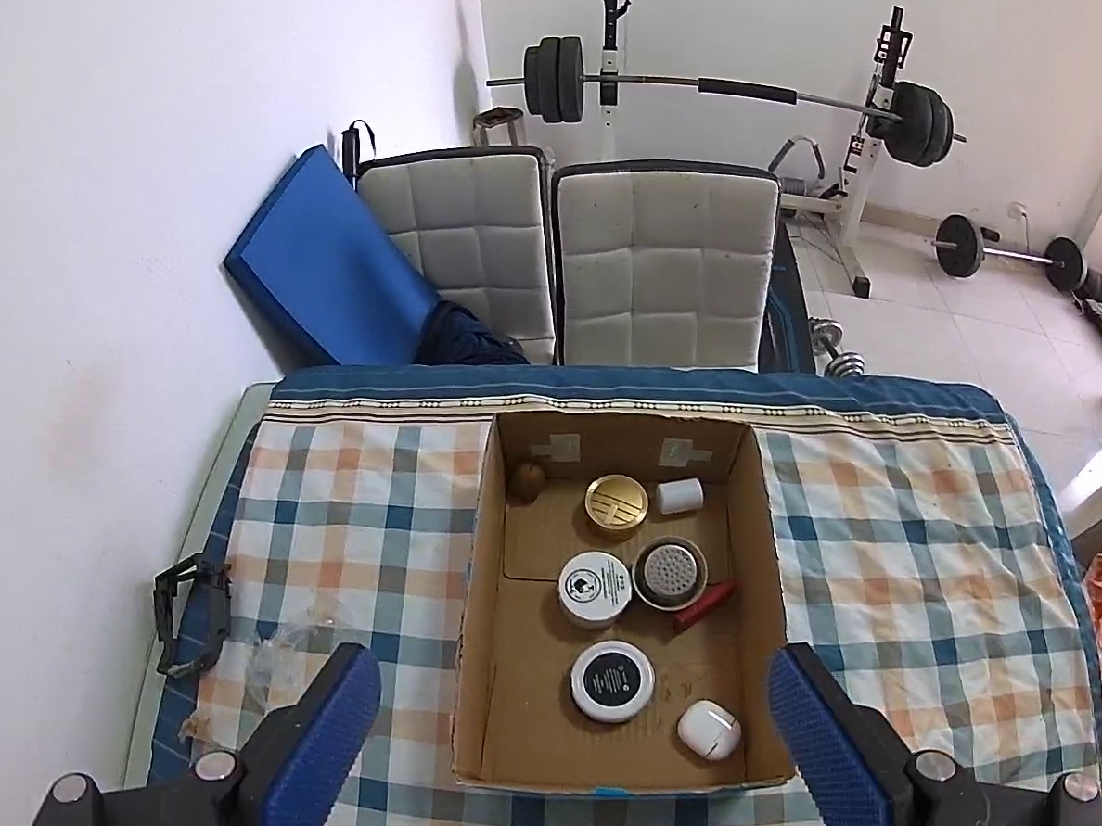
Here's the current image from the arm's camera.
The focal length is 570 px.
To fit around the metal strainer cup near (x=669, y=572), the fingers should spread seven centimetres.
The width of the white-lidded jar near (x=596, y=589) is seven centimetres.
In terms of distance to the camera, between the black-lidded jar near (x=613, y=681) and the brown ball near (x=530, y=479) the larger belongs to the brown ball.
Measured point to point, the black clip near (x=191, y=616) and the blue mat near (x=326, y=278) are fifty-nine centimetres apart.
